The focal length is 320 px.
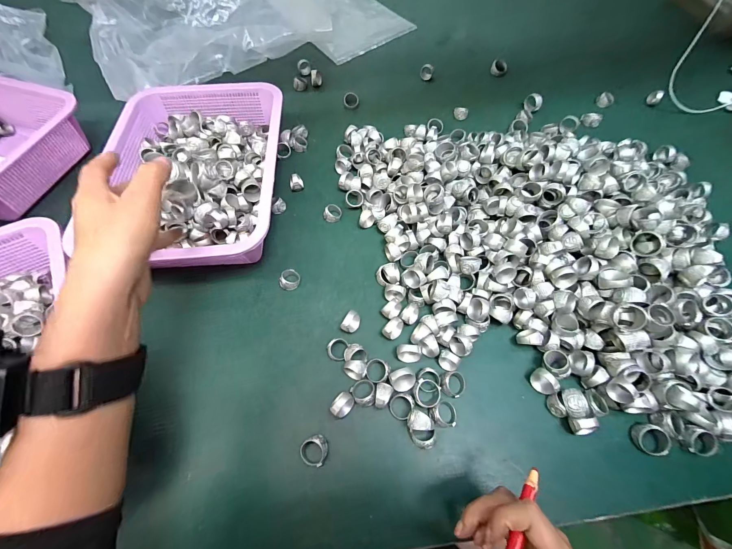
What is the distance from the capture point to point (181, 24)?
677 millimetres

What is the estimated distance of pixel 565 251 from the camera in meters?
0.37

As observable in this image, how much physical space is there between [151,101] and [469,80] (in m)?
0.54

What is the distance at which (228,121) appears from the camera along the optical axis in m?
0.47

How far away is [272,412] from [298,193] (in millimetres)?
302

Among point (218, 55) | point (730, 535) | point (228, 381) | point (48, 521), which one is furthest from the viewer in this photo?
point (730, 535)

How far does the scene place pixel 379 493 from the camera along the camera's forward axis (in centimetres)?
30.1

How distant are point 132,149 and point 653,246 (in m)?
0.66

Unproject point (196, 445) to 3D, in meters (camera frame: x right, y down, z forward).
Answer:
(-0.171, 0.172, 0.318)

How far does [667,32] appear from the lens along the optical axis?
0.67 meters

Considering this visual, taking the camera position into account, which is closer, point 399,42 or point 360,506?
point 360,506

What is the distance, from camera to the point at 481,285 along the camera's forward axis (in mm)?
370

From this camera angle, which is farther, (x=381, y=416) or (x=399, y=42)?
(x=399, y=42)

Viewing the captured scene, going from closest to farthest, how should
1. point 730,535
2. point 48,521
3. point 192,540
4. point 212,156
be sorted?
point 48,521 < point 192,540 < point 212,156 < point 730,535

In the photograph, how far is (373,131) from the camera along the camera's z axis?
49.8 centimetres

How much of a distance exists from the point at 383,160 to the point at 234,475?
1.424 ft

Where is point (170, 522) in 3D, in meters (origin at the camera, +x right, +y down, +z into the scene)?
(-0.175, 0.223, 0.284)

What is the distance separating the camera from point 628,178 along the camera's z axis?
0.37 m

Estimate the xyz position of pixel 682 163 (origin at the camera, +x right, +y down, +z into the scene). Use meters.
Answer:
(0.480, -0.168, 0.480)

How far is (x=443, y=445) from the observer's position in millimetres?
315

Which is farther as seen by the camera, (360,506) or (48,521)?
(360,506)

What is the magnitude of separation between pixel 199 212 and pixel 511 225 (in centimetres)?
38.2

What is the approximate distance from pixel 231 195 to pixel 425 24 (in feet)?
2.02
